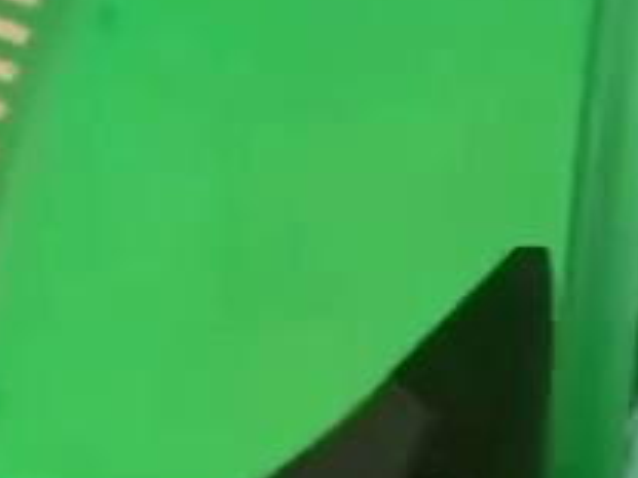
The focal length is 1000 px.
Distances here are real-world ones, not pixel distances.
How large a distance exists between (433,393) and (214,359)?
0.392ft

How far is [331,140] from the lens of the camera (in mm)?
180

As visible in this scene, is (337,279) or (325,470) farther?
(337,279)

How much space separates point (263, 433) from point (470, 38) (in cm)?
7.7

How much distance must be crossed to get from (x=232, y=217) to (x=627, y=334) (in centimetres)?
11.7

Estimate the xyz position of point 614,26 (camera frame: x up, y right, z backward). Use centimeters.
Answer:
(1.8, 2.5, -8.0)

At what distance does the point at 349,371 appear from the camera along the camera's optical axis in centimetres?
17.4

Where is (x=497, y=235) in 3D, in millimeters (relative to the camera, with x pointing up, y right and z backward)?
(1, 29, -161)

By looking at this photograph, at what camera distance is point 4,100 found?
0.682 feet

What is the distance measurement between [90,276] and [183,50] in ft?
0.154

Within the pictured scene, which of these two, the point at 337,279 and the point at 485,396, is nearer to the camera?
the point at 485,396

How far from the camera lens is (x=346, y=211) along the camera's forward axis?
177mm

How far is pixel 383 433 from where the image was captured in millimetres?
66

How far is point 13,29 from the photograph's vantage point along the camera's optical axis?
20.4 cm

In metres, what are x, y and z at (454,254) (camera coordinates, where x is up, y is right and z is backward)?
(-0.002, 0.023, -0.166)

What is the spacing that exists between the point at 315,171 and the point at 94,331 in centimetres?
5.5

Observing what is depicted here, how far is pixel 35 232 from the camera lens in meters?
0.211

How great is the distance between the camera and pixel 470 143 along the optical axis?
16.5 centimetres

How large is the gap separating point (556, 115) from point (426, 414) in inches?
3.88

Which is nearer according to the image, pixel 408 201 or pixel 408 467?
pixel 408 467

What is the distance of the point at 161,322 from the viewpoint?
0.638 ft
